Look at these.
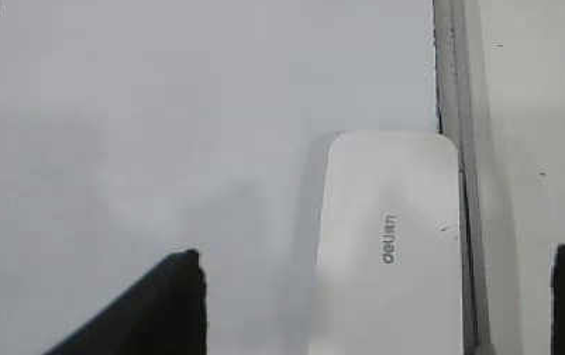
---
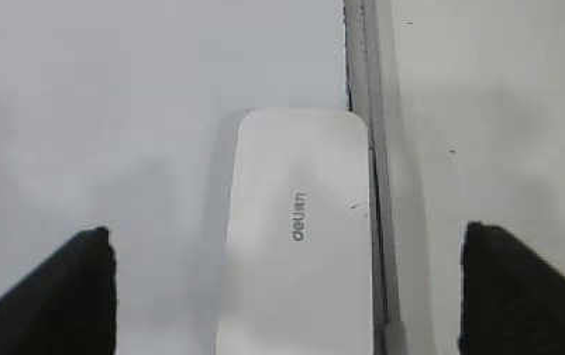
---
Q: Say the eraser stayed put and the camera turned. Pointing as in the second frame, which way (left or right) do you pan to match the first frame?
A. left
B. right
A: A
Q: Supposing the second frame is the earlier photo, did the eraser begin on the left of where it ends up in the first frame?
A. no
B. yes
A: B
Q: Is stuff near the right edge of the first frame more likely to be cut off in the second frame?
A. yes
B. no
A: B
